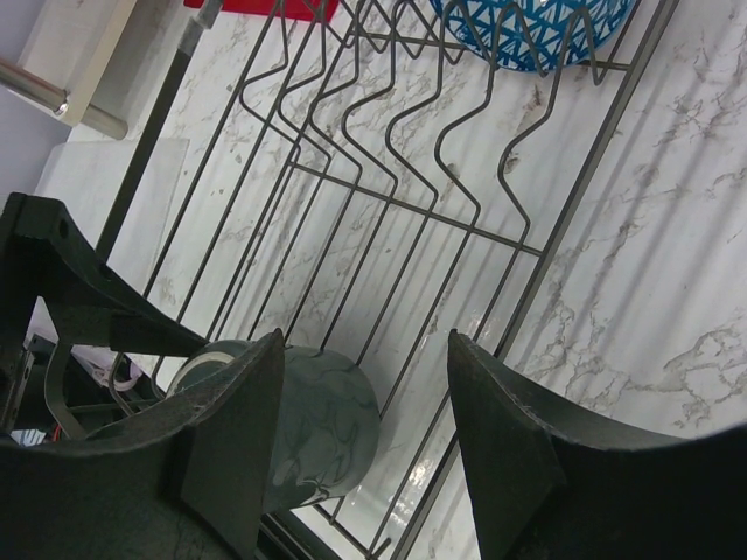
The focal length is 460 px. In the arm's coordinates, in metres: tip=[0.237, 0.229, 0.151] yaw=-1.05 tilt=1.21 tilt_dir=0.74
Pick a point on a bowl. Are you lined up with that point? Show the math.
Bowl: pixel (545, 22)
Going straight down, the gripper lands at: (487, 374)
Error right in the image ≈ 0.062 m
Error up in the image ≈ 0.194 m
Image right, in the arm's axes = (cos(yaw), sin(yaw)) = (cos(-1.05), sin(-1.05)) = (0.498, -0.867)
Image up, in the arm's axes = (-sin(yaw), cos(yaw)) = (0.867, 0.498)
Move = error right · image right + error up · image up = 0.062 · (0.498, -0.867) + 0.194 · (0.867, 0.498) = (0.199, 0.043) m
New position = tip + move = (0.237, 0.229) + (0.199, 0.043) = (0.436, 0.272) m
Length of the move = √(0.199² + 0.043²) = 0.204 m
Lined up (within 0.02 m)? 0.204 ≥ 0.02, so no
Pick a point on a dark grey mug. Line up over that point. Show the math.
Dark grey mug: pixel (328, 419)
Going straight down, the gripper lands at: (487, 374)
Error right in the image ≈ -0.062 m
Error up in the image ≈ -0.023 m
Image right, in the arm's axes = (cos(yaw), sin(yaw)) = (cos(-1.05), sin(-1.05)) = (0.498, -0.867)
Image up, in the arm's axes = (-sin(yaw), cos(yaw)) = (0.867, 0.498)
Move = error right · image right + error up · image up = -0.062 · (0.498, -0.867) + (-0.023) · (0.867, 0.498) = (-0.051, 0.042) m
New position = tip + move = (0.237, 0.229) + (-0.051, 0.042) = (0.186, 0.271) m
Length of the move = √((-0.051)² + 0.042²) = 0.066 m
Lined up already (within 0.02 m)? 0.066 ≥ 0.02, so no
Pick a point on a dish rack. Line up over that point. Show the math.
Dish rack: pixel (362, 236)
Going straight down, the gripper lands at: (487, 374)
Error right in the image ≈ -0.081 m
Error up in the image ≈ 0.102 m
Image right, in the arm's axes = (cos(yaw), sin(yaw)) = (cos(-1.05), sin(-1.05)) = (0.498, -0.867)
Image up, in the arm's axes = (-sin(yaw), cos(yaw)) = (0.867, 0.498)
Move = error right · image right + error up · image up = -0.081 · (0.498, -0.867) + 0.102 · (0.867, 0.498) = (0.048, 0.121) m
New position = tip + move = (0.237, 0.229) + (0.048, 0.121) = (0.285, 0.350) m
Length of the move = √(0.048² + 0.121²) = 0.130 m
Lined up already (within 0.02 m)? 0.130 ≥ 0.02, so no
